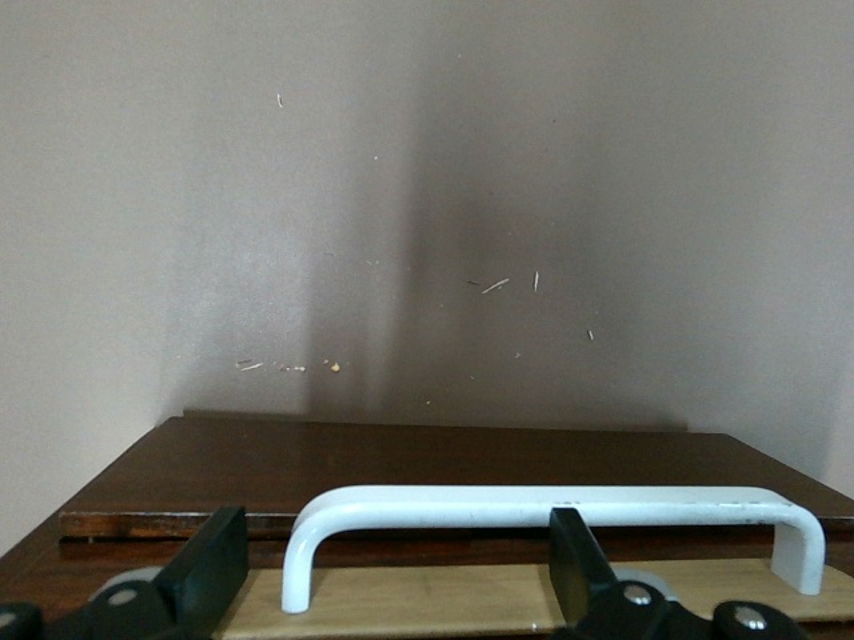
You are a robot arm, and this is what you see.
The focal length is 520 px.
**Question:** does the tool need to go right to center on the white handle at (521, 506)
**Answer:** yes

